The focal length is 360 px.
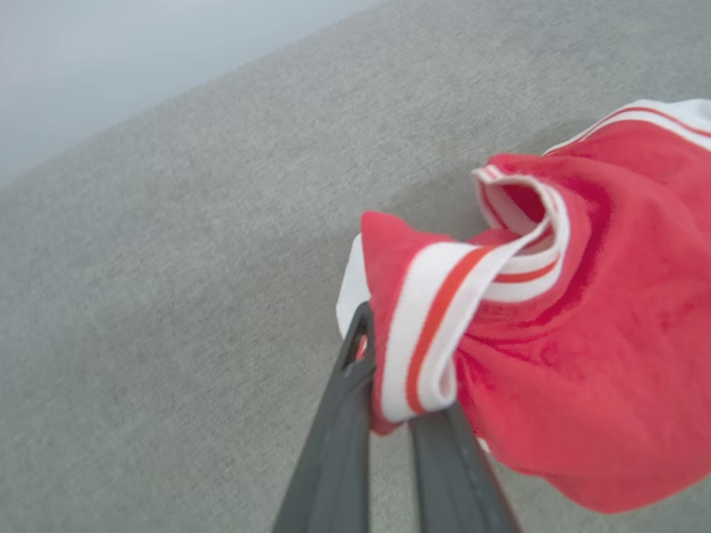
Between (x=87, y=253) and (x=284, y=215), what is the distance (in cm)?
12.0

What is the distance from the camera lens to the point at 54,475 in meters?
0.19

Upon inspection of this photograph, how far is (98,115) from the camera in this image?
0.37 m

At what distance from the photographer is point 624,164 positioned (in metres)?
0.17

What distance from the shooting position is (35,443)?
0.20 m

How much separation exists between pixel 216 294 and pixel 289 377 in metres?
0.06

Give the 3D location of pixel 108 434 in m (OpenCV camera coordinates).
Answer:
(-0.130, 0.089, 0.195)

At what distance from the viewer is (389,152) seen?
9.39 inches

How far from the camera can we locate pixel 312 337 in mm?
203

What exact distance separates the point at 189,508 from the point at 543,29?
1.295ft

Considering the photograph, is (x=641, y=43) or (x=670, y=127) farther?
(x=641, y=43)

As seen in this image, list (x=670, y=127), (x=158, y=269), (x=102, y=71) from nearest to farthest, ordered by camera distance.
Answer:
(x=670, y=127)
(x=158, y=269)
(x=102, y=71)

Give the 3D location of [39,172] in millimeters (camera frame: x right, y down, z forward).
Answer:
(-210, -63, 256)

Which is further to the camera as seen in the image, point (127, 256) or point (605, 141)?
point (127, 256)

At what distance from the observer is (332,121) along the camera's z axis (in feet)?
0.82

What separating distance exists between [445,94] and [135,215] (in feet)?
0.71

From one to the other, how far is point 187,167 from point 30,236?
0.10m

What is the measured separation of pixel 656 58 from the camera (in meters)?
0.26

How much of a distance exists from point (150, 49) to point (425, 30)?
252mm

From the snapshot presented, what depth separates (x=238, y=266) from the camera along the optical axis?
219mm

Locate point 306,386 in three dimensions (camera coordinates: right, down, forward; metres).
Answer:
(-0.026, 0.065, 0.196)

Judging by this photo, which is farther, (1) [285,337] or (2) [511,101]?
(2) [511,101]

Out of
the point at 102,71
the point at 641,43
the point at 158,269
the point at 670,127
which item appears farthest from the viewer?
the point at 102,71
